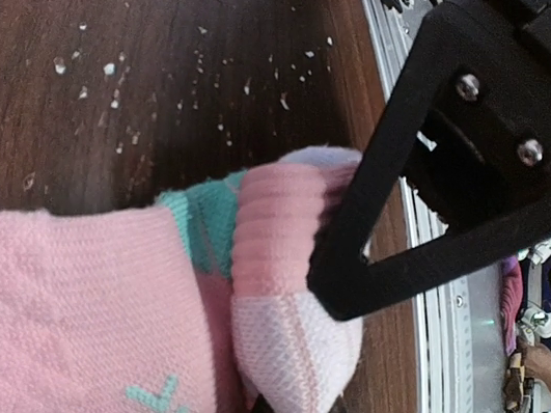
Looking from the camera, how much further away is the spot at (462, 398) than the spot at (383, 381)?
77 millimeters
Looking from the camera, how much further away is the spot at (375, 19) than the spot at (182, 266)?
194 millimeters
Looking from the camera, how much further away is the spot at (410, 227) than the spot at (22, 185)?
148 millimeters
